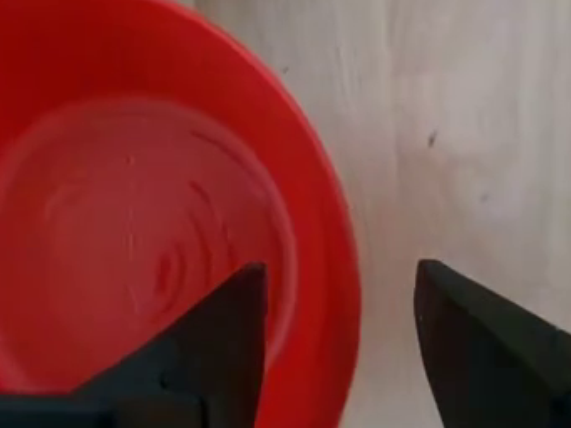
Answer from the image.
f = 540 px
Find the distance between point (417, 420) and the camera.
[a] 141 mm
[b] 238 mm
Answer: [a] 141 mm
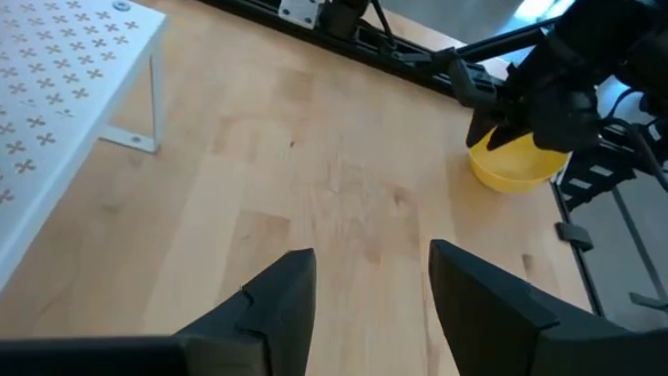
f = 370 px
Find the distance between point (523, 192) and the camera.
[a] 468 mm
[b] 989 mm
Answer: [a] 468 mm
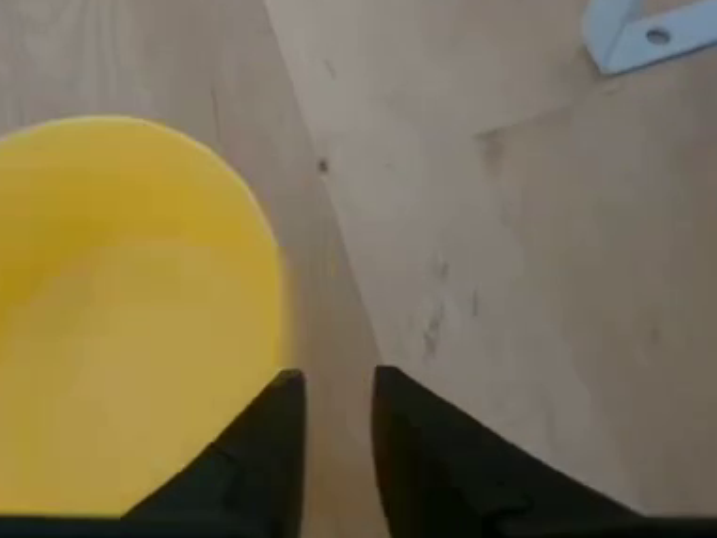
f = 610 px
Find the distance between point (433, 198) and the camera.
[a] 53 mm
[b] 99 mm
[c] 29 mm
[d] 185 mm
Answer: [d] 185 mm
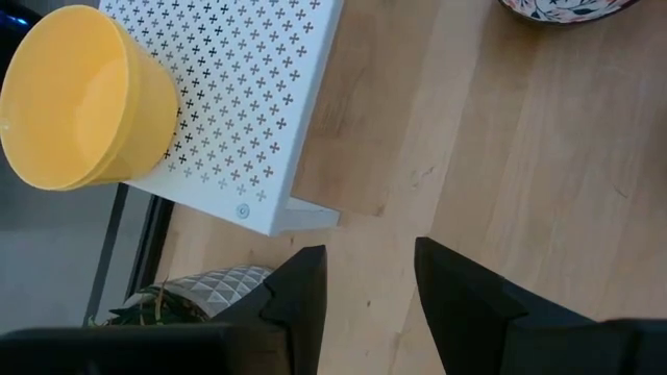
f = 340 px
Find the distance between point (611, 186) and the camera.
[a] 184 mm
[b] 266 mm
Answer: [b] 266 mm
